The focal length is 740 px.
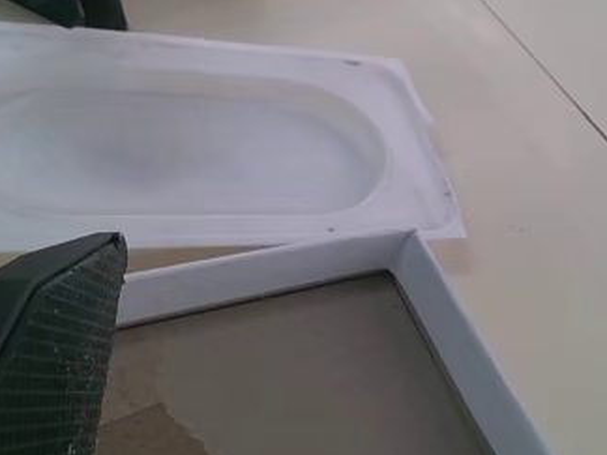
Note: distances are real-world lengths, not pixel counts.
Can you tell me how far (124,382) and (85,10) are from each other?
0.128m

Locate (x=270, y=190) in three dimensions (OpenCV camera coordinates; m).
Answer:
(-0.010, -0.012, 0.236)

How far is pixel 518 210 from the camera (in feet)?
0.853

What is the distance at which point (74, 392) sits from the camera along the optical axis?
83 millimetres

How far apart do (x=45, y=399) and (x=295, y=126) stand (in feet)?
0.628

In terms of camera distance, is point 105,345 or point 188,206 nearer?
point 105,345

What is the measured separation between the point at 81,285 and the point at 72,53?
0.571ft

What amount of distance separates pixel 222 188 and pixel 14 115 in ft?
0.218

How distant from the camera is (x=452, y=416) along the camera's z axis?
0.197m

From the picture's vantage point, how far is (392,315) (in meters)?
0.213

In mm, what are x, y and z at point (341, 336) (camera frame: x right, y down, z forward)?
(11, 30, 205)

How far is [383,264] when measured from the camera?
0.729 feet

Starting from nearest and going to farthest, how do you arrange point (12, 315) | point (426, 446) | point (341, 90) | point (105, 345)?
point (12, 315), point (105, 345), point (426, 446), point (341, 90)

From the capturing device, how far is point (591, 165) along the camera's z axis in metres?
0.290

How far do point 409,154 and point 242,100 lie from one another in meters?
0.062

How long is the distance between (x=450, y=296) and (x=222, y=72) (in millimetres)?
113

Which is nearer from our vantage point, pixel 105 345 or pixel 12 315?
pixel 12 315

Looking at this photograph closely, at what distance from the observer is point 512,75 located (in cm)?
31.8

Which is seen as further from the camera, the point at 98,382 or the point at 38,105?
the point at 38,105

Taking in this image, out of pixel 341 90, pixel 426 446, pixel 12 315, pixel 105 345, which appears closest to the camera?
pixel 12 315

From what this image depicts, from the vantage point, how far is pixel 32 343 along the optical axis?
0.072 metres

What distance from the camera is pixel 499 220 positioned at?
0.834ft

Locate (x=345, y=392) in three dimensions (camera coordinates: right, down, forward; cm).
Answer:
(1.1, 4.3, 19.4)
